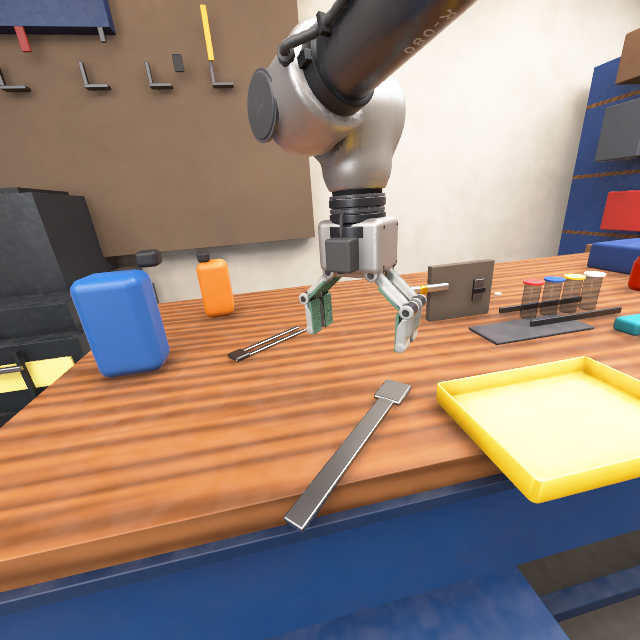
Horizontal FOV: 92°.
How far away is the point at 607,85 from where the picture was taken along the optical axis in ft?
7.13

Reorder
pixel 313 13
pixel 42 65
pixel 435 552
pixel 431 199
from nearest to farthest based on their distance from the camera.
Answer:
1. pixel 435 552
2. pixel 42 65
3. pixel 313 13
4. pixel 431 199

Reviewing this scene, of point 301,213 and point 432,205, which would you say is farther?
point 432,205

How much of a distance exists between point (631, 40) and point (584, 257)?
5.195 ft

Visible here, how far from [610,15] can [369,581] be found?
379.3 centimetres

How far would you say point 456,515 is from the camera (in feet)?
1.60

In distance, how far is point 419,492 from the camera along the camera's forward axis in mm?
409

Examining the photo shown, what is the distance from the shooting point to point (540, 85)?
2334 millimetres

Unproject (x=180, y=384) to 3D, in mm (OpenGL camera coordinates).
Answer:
(-284, -131, -627)

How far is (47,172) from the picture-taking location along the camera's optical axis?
1.80m

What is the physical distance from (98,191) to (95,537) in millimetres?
2156

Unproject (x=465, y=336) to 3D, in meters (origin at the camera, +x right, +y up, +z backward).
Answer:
(0.348, -0.040, -0.739)

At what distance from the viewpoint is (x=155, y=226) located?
2003 millimetres

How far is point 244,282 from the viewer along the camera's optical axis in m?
2.40

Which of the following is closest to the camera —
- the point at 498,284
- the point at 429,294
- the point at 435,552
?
the point at 435,552

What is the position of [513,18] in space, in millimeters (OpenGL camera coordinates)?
(1348, 2101, -2150)

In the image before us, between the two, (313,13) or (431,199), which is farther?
(431,199)

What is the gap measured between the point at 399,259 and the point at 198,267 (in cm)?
197.6

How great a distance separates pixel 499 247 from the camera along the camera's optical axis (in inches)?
107.30

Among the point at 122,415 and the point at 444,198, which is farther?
the point at 444,198

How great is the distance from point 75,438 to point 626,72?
3.17 metres

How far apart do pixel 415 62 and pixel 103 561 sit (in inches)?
112.41

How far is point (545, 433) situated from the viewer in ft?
1.40
